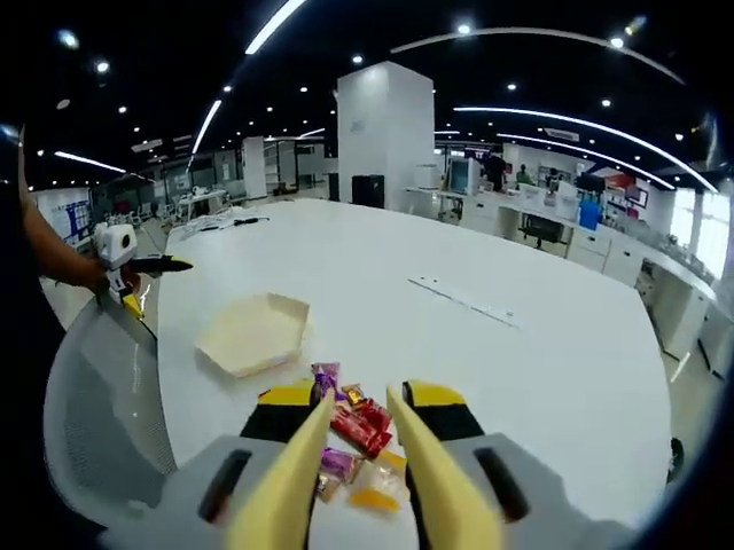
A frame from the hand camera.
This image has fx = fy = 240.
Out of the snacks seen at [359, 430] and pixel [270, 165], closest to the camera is the snacks seen at [359, 430].
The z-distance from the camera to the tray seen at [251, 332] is 1.3 ft.
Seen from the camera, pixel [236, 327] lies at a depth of 1.3 ft.
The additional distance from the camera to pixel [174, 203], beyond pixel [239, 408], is 13.8 ft.
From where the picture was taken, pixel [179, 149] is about 13.9 ft away.
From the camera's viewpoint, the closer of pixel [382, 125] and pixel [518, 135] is pixel [382, 125].
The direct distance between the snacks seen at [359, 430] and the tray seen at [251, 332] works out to 0.9 ft.
